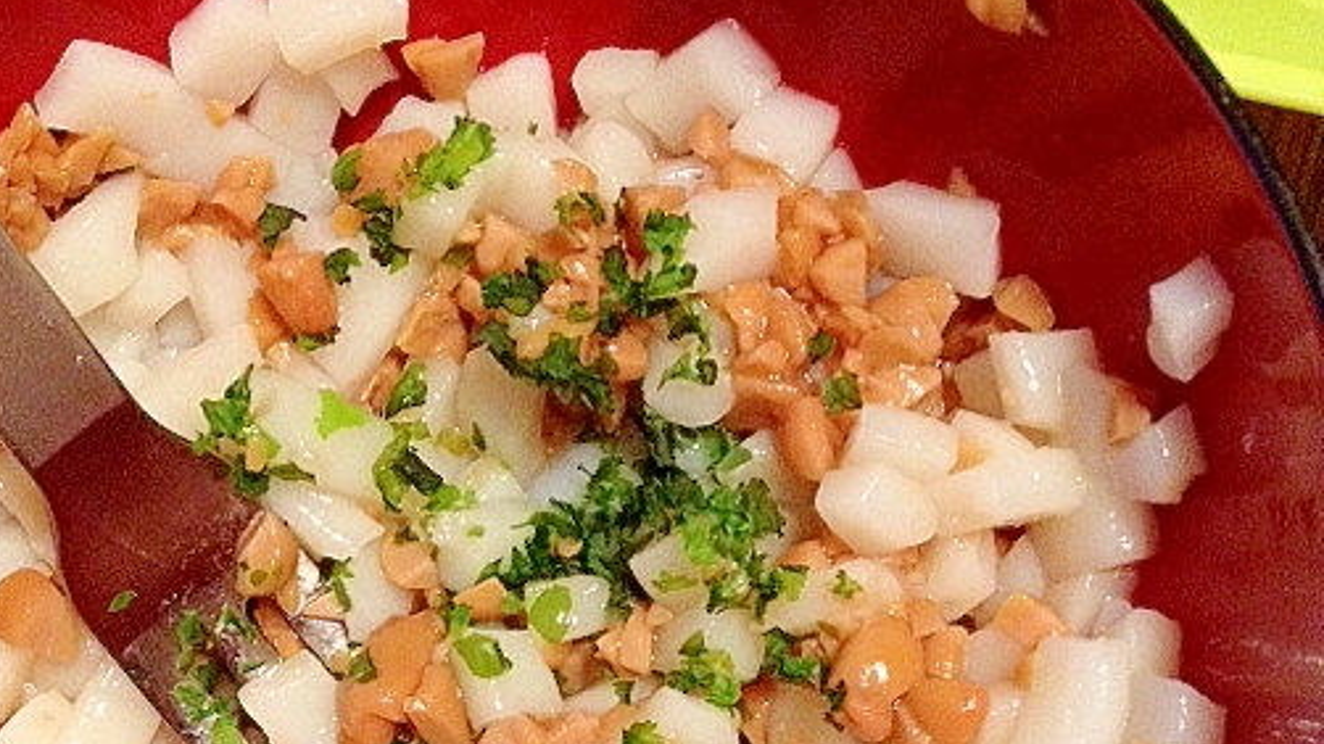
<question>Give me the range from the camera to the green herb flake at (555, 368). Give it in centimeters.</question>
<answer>Approximately 19.1 centimeters.</answer>
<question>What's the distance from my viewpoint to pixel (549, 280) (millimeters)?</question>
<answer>Approximately 194 millimeters.</answer>
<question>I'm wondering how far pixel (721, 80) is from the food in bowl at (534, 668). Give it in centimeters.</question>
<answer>Approximately 4.5 centimeters.</answer>
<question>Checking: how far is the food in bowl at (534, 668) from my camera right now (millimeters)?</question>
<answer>Approximately 192 millimeters.</answer>
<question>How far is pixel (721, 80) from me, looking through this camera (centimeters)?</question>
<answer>Approximately 19.9 centimeters.</answer>
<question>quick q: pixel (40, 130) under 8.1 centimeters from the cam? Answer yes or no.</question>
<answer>No.</answer>
